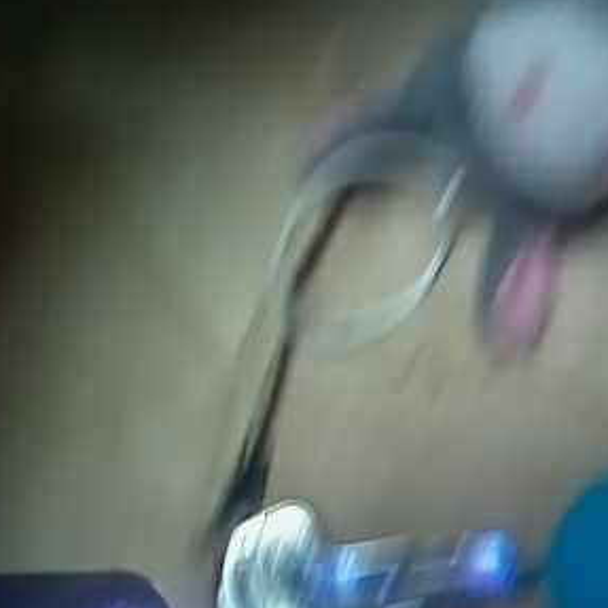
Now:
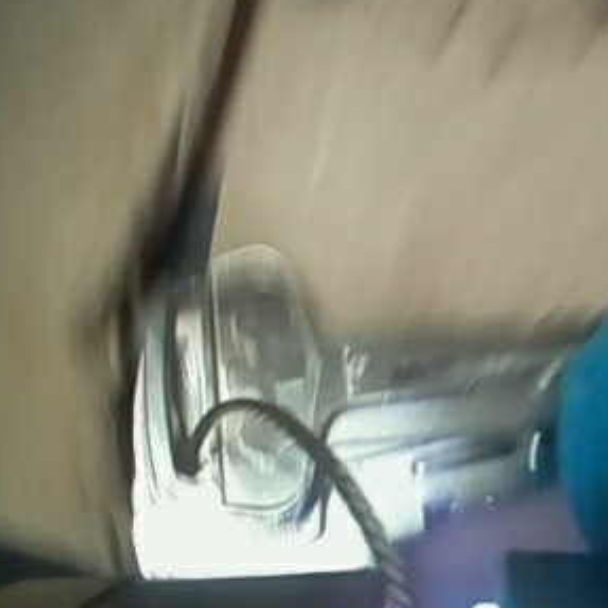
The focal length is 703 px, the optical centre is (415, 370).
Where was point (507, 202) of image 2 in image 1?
[447, 473]
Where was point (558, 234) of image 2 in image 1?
[478, 491]
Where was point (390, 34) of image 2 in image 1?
[371, 376]
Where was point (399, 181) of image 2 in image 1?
[382, 462]
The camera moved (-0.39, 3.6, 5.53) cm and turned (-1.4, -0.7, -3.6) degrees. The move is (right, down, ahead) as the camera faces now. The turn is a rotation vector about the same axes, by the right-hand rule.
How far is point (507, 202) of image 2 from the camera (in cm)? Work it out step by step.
In image 1: (447, 473)
Lens distortion: small
Without the rotation = (447, 473) rotated by (1.4, 0.7, 3.6) degrees = (450, 458)
Shift in y = 458 - 202 = 256 px
Pixels from centre = 458 - 370 = 88 px
Depth = (focal length · move down - pixels from centre · move ahead) / shift = (703 · 3.6 - 88 · 5.53) / 256 = (2530.8 - 486.64) / 256 = 2044.16 / 256 = 8.0 cm
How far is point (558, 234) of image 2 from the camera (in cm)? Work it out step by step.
In image 1: (478, 491)
Lens distortion: small
Without the rotation = (478, 491) rotated by (1.4, 0.7, 3.6) degrees = (479, 477)
Shift in y = 477 - 234 = 243 px
Pixels from centre = 477 - 370 = 107 px
Depth = (focal length · move down - pixels from centre · move ahead) / shift = (703 · 3.6 - 107 · 5.53) / 243 = (2530.8 - 591.71) / 243 = 1939.09 / 243 = 8.0 cm
